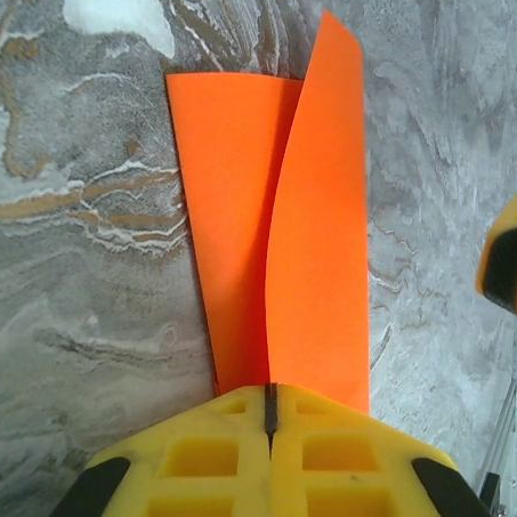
| tool-frame up/down offset to the creased bright orange paper sheet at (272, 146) | Up by 4.9 centimeters |
| the creased bright orange paper sheet forward distance from tips along the gripper's axis | 2.8 centimeters |
